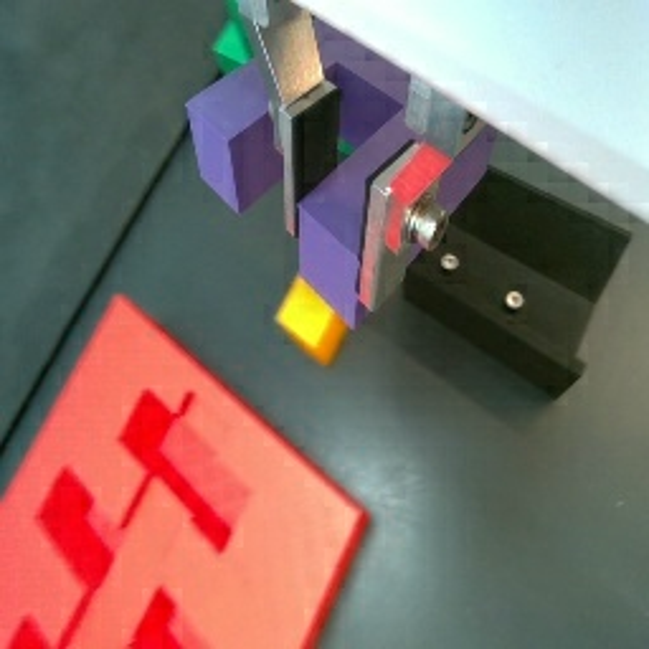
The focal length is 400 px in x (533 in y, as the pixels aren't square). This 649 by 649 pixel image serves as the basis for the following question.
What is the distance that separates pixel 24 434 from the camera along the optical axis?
373 millimetres

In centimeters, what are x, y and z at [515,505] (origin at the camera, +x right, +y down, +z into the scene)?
(13.1, 8.8, 26.0)

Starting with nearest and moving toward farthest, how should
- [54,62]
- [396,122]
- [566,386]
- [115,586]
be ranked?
[396,122] < [566,386] < [115,586] < [54,62]

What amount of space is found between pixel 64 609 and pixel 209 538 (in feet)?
0.346

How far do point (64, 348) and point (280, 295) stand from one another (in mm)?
225

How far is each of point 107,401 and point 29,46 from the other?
0.256 meters

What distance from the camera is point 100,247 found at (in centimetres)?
39.3

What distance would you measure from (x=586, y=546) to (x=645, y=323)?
0.121 m

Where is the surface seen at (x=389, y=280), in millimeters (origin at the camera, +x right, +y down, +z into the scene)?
(25, -12, 137)

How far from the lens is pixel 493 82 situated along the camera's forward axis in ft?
0.217

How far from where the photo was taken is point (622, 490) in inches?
9.75

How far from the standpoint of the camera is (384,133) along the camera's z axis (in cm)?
17.3

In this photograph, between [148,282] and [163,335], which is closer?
[163,335]

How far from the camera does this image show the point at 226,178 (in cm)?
18.5

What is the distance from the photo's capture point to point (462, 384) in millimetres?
288

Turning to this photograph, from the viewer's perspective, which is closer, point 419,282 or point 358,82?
point 358,82

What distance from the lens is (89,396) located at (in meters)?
0.300

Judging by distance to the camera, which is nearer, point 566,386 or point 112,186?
point 566,386

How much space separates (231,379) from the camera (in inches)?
13.17

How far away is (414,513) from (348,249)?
184 millimetres

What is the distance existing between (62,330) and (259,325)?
20.6cm

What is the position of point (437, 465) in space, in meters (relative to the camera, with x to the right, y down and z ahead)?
(0.085, 0.073, 0.278)

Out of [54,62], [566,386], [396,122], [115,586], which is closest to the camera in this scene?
[396,122]
